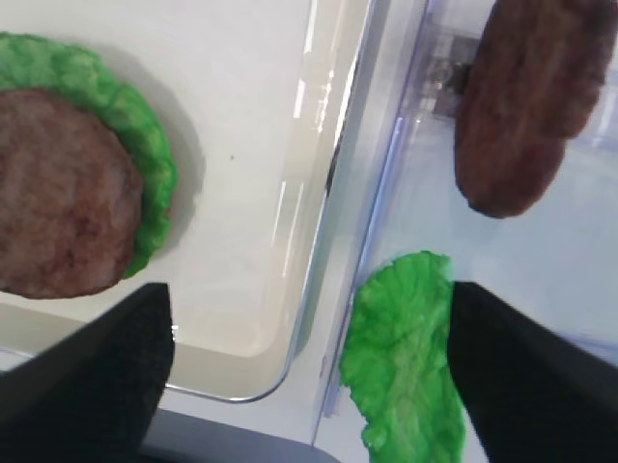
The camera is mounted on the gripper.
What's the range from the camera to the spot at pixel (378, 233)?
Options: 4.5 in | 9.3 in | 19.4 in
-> 9.3 in
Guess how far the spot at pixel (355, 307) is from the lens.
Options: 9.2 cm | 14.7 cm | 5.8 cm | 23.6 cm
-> 23.6 cm
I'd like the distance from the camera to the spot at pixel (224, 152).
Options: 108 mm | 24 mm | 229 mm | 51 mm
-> 229 mm
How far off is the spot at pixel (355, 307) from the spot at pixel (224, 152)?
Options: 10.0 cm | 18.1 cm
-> 10.0 cm
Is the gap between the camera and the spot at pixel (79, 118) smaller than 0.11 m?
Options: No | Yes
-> No
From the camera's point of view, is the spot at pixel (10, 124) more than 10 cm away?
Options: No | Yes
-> Yes
